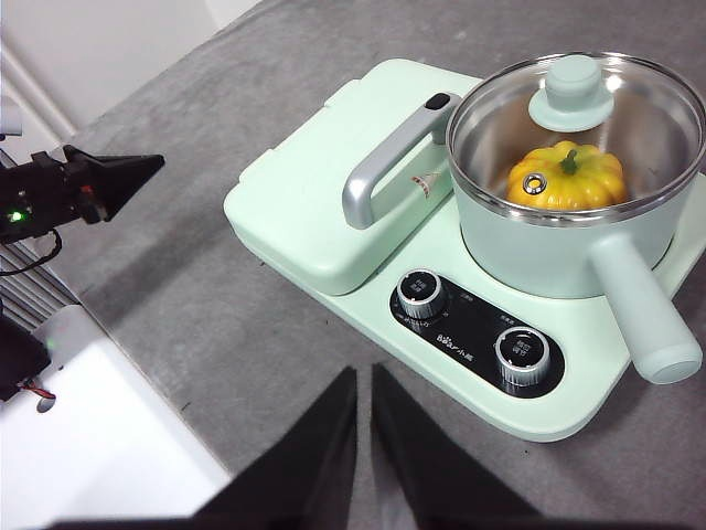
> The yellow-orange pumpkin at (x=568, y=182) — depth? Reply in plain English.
34.4 cm or so.
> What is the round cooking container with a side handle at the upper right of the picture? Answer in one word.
Pot
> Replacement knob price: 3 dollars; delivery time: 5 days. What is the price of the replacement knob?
The replacement knob costs 3 dollars.
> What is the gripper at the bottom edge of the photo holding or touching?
Nothing
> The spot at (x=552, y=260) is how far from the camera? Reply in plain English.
31.7 cm, roughly.
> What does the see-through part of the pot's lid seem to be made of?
Clear glass
